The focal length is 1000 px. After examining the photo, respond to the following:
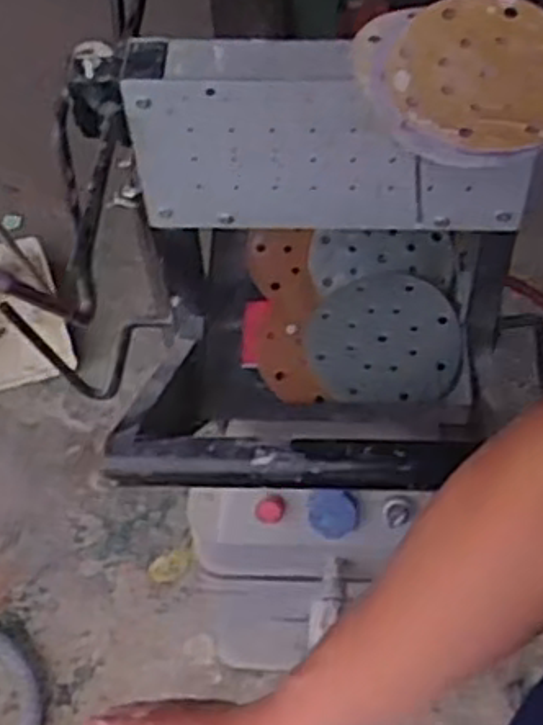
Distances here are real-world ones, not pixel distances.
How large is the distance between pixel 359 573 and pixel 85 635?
0.62 m

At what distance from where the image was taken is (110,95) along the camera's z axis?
0.74 metres

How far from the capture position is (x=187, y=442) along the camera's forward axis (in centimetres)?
75.4

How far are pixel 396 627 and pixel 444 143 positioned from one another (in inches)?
13.06

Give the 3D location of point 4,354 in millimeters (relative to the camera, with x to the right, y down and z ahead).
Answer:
(-504, -16, 1882)

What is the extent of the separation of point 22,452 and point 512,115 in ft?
4.24

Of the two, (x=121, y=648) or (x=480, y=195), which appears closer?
(x=480, y=195)

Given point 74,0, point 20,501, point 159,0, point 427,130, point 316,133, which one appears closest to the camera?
point 427,130

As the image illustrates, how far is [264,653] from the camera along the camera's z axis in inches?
53.66

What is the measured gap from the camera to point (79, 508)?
170.3cm

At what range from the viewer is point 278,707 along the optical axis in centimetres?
54.3

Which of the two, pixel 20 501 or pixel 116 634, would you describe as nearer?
pixel 116 634

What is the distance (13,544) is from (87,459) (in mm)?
188

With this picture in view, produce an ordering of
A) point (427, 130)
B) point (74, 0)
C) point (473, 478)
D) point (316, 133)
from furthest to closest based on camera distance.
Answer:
point (74, 0)
point (316, 133)
point (427, 130)
point (473, 478)

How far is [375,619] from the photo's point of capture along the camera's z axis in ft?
1.70

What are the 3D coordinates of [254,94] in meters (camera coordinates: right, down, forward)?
(-0.013, -0.199, 0.732)

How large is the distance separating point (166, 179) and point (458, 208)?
242 mm

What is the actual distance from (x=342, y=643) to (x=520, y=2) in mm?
479

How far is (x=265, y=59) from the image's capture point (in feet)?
2.40

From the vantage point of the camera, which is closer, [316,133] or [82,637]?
[316,133]

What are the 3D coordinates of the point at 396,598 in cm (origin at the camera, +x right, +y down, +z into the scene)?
(6.3, 11.9, 51.3)

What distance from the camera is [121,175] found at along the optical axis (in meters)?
1.00

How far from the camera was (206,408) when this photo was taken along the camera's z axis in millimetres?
986
